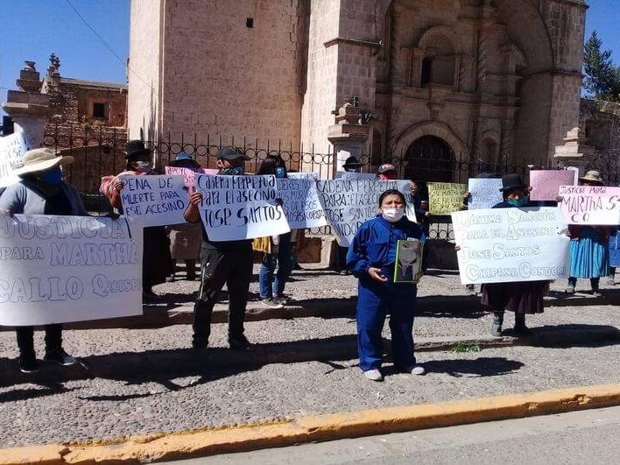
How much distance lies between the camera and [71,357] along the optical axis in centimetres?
522

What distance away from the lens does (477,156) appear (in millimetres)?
25241

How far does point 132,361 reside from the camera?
5.45m

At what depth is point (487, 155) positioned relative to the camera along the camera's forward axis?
26.0m

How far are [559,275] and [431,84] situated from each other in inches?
718

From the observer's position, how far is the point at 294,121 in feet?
72.8

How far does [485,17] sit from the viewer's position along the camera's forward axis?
24676mm

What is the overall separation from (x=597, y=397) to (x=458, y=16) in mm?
21990

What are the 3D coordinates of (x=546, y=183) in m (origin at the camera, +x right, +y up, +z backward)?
(3.81, 0.79, -10.03)

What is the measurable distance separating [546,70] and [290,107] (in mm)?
10516

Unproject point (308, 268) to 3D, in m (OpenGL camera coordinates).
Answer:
(-0.02, -0.69, -11.99)

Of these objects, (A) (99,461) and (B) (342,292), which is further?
(B) (342,292)

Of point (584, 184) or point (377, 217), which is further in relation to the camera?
point (584, 184)

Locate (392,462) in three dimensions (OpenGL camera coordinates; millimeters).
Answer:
(545, -1517, -4101)

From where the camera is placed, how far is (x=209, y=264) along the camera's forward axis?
224 inches

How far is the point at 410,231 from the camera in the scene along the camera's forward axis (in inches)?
223

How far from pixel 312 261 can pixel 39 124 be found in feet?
18.6

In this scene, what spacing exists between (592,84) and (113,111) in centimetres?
3942

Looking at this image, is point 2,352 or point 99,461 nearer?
point 99,461

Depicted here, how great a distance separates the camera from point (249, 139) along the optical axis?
21.8 meters

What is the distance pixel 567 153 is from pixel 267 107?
416 inches

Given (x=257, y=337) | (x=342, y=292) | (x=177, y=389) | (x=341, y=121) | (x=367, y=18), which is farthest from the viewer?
(x=367, y=18)

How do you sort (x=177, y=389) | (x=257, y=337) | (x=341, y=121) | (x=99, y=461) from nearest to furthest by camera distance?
(x=99, y=461) → (x=177, y=389) → (x=257, y=337) → (x=341, y=121)
